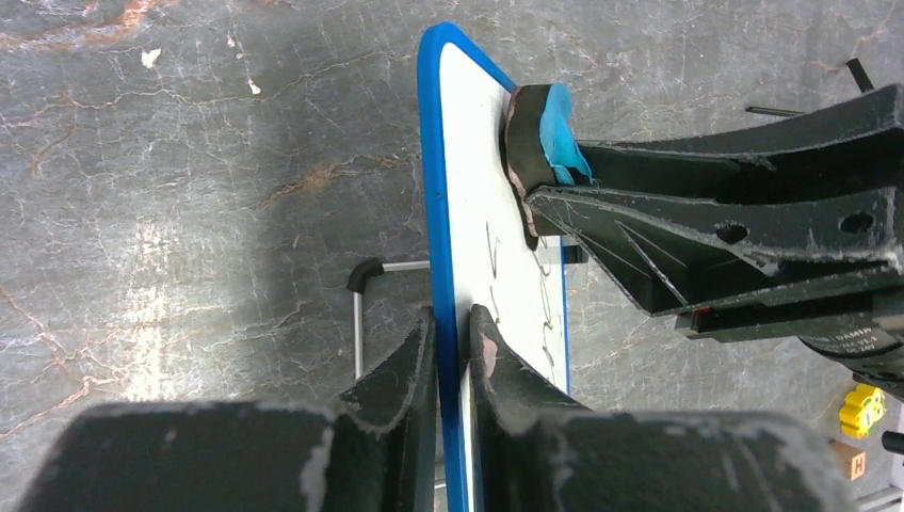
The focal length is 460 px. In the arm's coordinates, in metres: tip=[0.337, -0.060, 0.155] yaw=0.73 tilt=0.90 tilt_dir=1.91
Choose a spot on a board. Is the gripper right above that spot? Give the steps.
Board: at (487, 272)
Going straight down, the gripper lands at: (351, 273)
Gap right in the picture: about 0.016 m
Gap up in the picture: about 0.012 m
Picture right, in the arm's axes = (cos(yaw), sin(yaw)) = (cos(0.73), sin(0.73)) = (0.745, 0.667)
Picture up, in the arm's axes = (-sin(yaw), cos(yaw)) = (-0.667, 0.745)
Move = gap right * picture right + gap up * picture up = 0.016 * (0.745, 0.667) + 0.012 * (-0.667, 0.745) = (0.004, 0.020) m
Goal = tip + move = (0.337, -0.060) + (0.004, 0.020) = (0.341, -0.040) m
Distance to move = sqrt(0.004^2 + 0.020^2) = 0.02040 m
Lined up (within 0.02 m)? 0.02040 >= 0.02, so no
